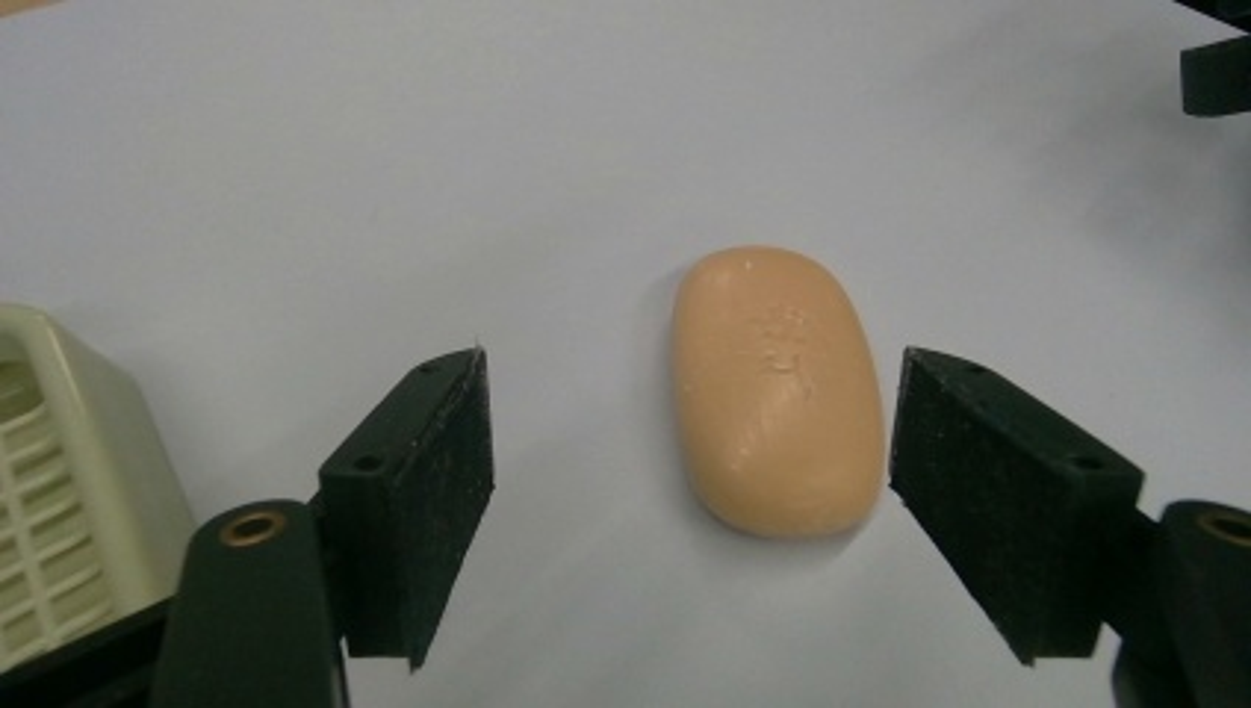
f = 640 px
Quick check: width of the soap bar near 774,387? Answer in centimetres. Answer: 5.5 centimetres, roughly.
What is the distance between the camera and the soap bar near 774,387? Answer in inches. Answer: Estimated at 6.6 inches.
